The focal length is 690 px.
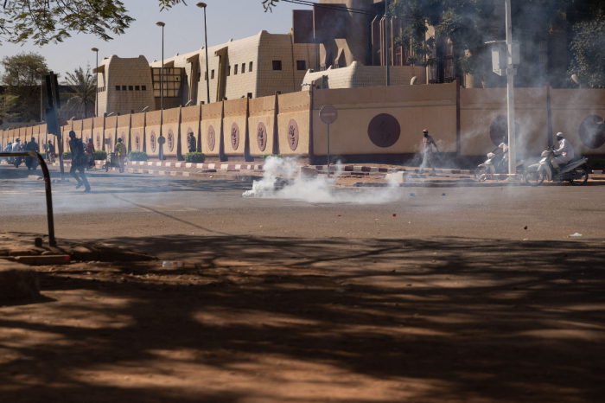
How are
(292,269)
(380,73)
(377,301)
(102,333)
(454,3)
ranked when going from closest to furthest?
(102,333)
(377,301)
(292,269)
(454,3)
(380,73)

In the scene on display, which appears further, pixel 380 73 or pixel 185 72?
pixel 185 72

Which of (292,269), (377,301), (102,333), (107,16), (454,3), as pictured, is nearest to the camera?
(102,333)

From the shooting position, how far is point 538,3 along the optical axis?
35.0 metres

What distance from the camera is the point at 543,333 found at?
4.44m

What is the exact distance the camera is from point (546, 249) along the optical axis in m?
8.08

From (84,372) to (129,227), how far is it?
24.4ft

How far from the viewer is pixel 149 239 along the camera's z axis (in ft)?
31.2

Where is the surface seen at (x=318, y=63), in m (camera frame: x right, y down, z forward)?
(1.25, -10.76, 54.22)

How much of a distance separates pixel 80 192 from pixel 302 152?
1452 centimetres

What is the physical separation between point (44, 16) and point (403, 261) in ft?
27.2

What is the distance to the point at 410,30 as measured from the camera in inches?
1502

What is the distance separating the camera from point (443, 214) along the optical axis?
1265 cm

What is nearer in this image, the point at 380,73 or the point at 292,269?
the point at 292,269

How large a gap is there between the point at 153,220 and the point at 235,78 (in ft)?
155

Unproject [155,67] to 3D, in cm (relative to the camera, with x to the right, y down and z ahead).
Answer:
(-1544, -1399, 7275)

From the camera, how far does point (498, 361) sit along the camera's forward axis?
3875mm

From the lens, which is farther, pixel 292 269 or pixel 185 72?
pixel 185 72

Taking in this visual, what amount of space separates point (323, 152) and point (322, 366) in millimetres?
27783

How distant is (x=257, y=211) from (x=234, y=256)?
5.60 m

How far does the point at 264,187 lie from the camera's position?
19234 millimetres

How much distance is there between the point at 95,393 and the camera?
11.1 ft

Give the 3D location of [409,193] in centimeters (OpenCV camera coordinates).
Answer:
(281, -22, 1825)
